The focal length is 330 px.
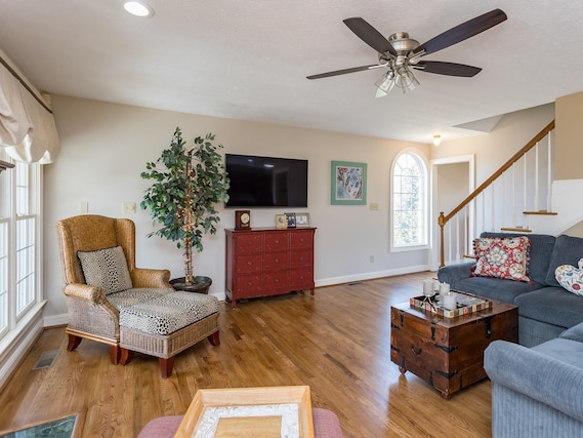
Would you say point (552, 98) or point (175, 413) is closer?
point (175, 413)

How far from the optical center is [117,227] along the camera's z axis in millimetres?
3354

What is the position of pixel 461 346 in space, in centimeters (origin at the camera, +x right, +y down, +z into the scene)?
(110, 82, 205)

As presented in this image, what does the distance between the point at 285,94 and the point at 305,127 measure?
1455 millimetres

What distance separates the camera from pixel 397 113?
3.93 meters

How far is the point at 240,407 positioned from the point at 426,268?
5.38 meters

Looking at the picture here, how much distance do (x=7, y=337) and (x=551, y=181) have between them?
5.73 metres

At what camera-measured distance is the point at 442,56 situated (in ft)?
8.12

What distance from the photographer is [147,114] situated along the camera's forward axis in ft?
12.6

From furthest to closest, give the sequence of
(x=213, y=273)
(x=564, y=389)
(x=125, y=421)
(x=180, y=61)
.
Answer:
1. (x=213, y=273)
2. (x=180, y=61)
3. (x=125, y=421)
4. (x=564, y=389)

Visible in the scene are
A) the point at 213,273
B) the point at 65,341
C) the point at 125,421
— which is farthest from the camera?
the point at 213,273

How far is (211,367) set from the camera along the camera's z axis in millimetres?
2555

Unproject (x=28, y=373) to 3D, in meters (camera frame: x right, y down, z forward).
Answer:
(-1.95, 1.15, 2.51)

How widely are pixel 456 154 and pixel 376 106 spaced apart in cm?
266

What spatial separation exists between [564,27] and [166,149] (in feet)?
12.2

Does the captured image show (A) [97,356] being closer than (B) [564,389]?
No

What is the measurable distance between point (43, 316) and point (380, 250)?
15.0 ft

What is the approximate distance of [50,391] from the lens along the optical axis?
2281mm

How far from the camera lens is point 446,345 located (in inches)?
78.6

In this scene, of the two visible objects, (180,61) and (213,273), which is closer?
(180,61)

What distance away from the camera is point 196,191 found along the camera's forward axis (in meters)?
3.65

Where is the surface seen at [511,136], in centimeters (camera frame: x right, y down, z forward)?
(328, -122, 470)

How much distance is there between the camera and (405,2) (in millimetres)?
1789
